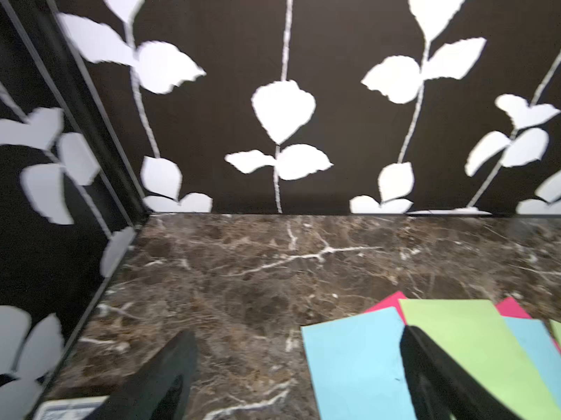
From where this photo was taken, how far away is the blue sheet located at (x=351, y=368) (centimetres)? ~30 centimetres
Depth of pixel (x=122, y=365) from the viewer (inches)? ~12 inches
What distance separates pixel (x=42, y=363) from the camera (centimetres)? ~34 centimetres
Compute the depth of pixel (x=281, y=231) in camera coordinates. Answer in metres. ~0.47 metres
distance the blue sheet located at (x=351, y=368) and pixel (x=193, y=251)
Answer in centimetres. ~31 centimetres
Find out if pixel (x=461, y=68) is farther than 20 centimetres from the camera yes
